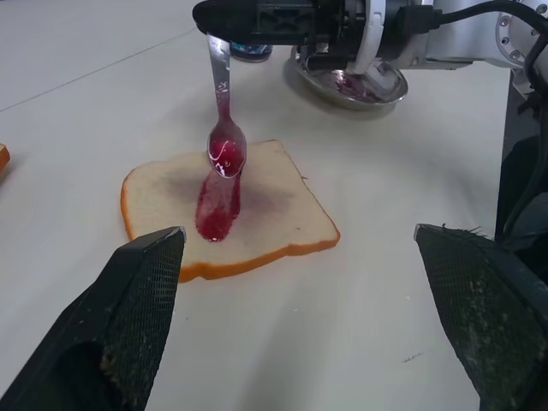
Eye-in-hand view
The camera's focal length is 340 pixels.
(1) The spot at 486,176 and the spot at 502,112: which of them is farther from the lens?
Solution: The spot at 502,112.
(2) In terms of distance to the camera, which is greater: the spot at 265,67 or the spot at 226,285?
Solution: The spot at 265,67.
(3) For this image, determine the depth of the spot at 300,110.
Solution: 35.3 centimeters.
